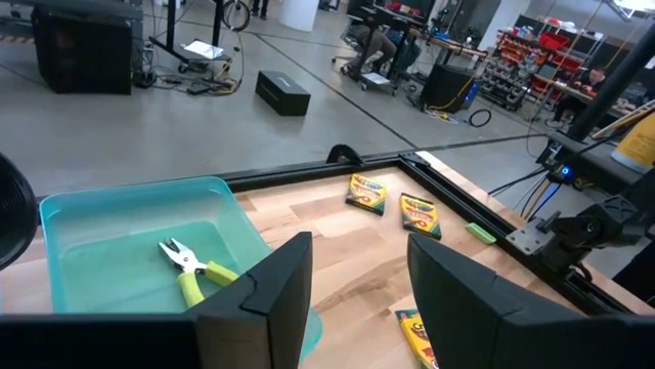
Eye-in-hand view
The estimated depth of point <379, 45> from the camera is 4.28 m.
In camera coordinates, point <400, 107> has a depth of 4.18 m.
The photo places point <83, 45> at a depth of 2.10 m.
